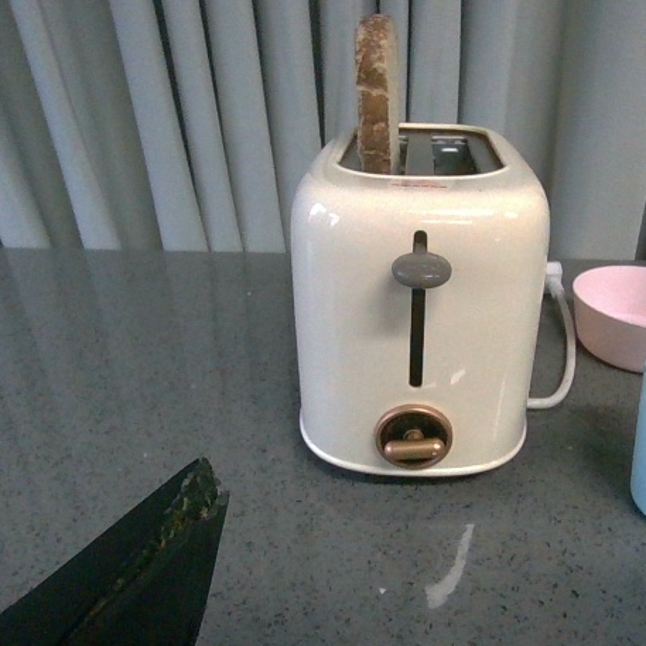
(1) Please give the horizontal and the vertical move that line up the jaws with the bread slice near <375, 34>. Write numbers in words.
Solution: left: two centimetres, up: six centimetres
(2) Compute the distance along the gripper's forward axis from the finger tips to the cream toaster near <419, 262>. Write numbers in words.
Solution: fourteen centimetres
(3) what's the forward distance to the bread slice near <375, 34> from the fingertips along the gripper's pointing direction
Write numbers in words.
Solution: twenty-six centimetres
